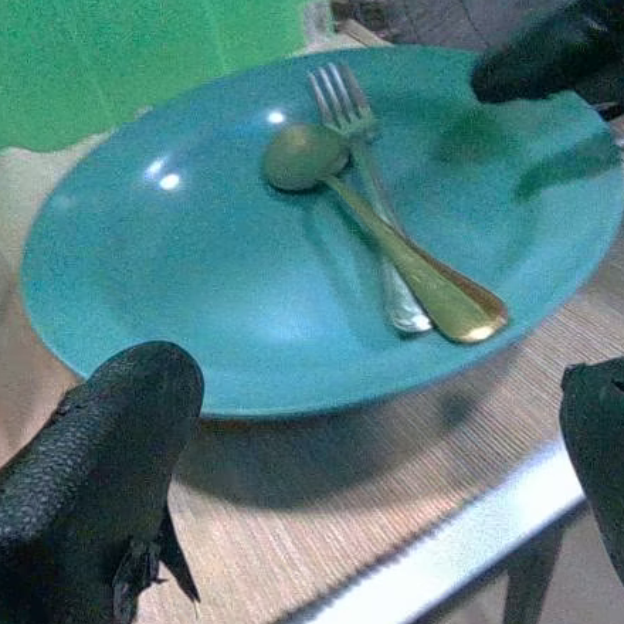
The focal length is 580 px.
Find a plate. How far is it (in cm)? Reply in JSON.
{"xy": [163, 240], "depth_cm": 25.1}
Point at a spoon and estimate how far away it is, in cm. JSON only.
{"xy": [305, 155], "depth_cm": 25.6}
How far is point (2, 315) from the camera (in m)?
0.249
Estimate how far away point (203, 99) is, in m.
0.282
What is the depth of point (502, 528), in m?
0.161
